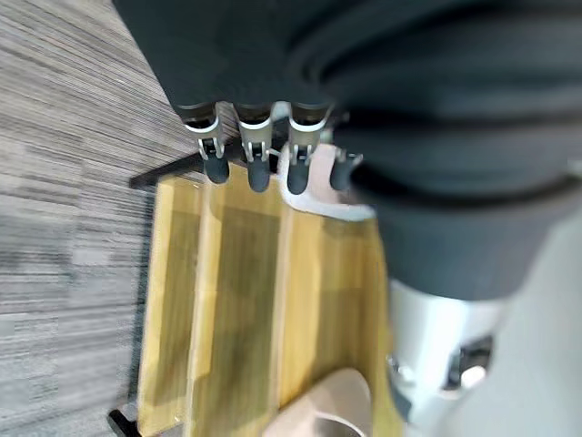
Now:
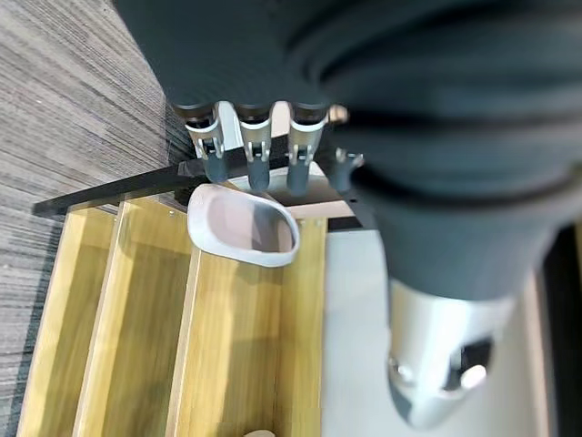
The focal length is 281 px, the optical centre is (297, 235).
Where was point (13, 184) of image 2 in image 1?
[110, 162]
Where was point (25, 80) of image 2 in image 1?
[107, 62]
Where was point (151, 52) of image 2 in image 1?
on the gripper
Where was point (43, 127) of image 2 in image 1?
[126, 105]
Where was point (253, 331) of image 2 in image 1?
[339, 282]
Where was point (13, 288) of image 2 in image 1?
[123, 251]
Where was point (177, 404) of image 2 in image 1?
[280, 342]
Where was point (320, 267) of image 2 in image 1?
hidden
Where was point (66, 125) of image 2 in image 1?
[145, 100]
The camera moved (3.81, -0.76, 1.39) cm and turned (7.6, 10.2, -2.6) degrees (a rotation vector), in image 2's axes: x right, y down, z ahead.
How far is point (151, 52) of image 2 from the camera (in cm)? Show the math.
Match in image 1: it moves with the camera, so can't triangulate
Depth ~ 6.2 cm
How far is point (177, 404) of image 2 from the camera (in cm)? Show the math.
Match in image 1: (280, 342)
Lens distortion: small
Corrected for the turn = (280, 342) rotated by (-7.6, -10.2, 2.6) degrees = (220, 389)
Disparity in x = 220 - 177 = 43 px
Pixels from centre = 220 - 297 = -77 px
Depth = (focal length * move right - pixels from centre * move ahead) / disparity = (281 * 3.81 - (-77) * 1.39) / 43 = (1070.61 - (-107.03)) / 43 = 1177.64 / 43 = 27.4 cm
